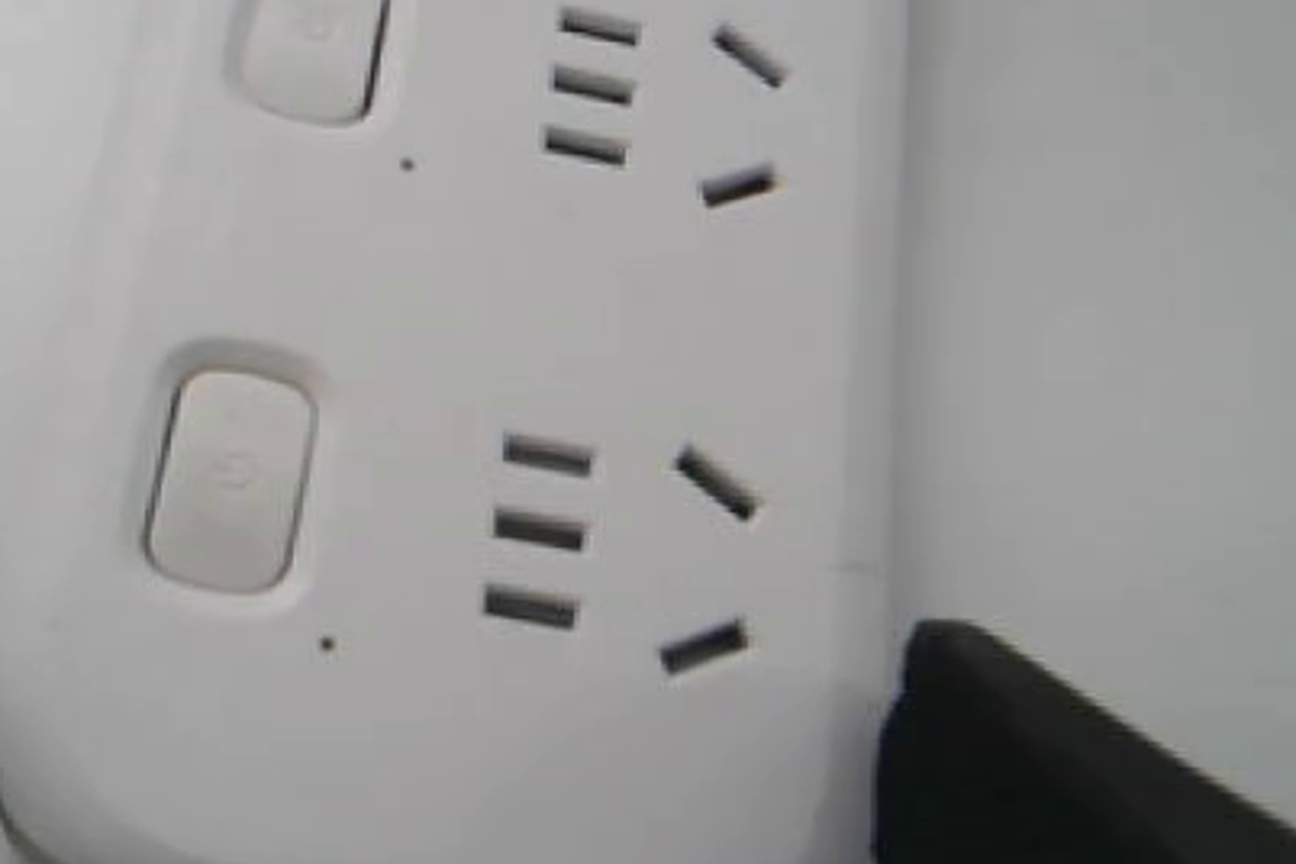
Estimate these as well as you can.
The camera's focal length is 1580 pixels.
**Question:** Horizontal direction for moving the end switch to the strip? (left/right)
**Answer:** right

**Question:** which way does the strip move in the image to get to the end switch, up or down?
**Answer:** down

**Question:** Is the width of the end switch over 0.93 in? True or false?
**Answer:** false

